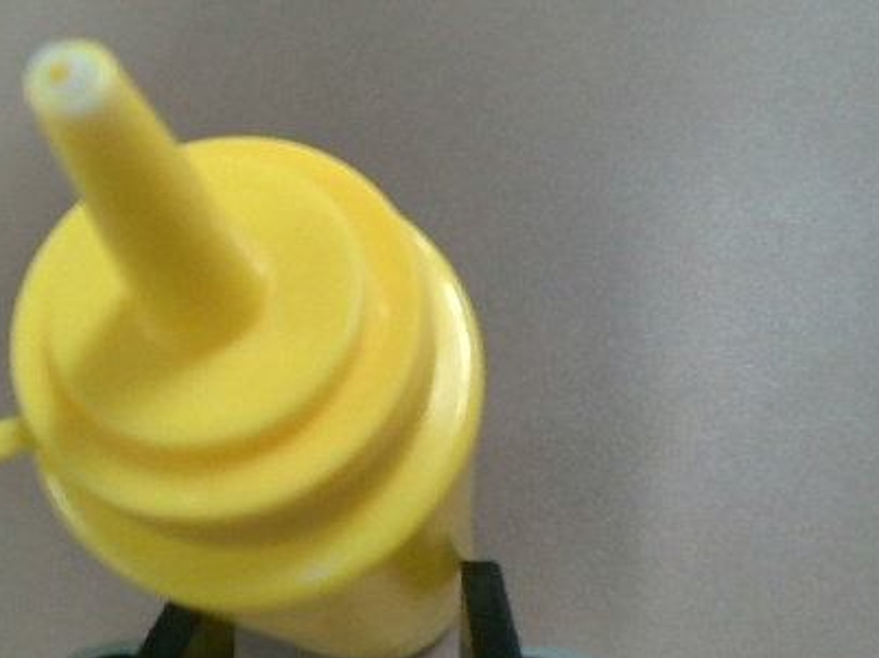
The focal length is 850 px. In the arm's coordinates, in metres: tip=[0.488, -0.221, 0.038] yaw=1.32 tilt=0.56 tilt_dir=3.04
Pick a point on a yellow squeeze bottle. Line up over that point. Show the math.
Yellow squeeze bottle: pixel (248, 353)
Going straight down, the gripper lands at: (349, 608)
Error right in the image ~ 0.003 m
Error up in the image ~ 0.016 m
Image right, in the arm's axes = (cos(yaw), sin(yaw)) = (cos(1.32), sin(1.32)) = (0.248, 0.969)
Image up, in the arm's axes = (-sin(yaw), cos(yaw)) = (-0.969, 0.248)
Move = error right * image right + error up * image up = 0.003 * (0.248, 0.969) + 0.016 * (-0.969, 0.248) = (-0.015, 0.007) m
Goal = tip + move = (0.488, -0.221) + (-0.015, 0.007) = (0.473, -0.214) m
Length of the move = sqrt((-0.015)**2 + 0.007**2) = 0.017 m
Lined up before the move (within 0.02 m)? 0.017 < 0.02, so yes
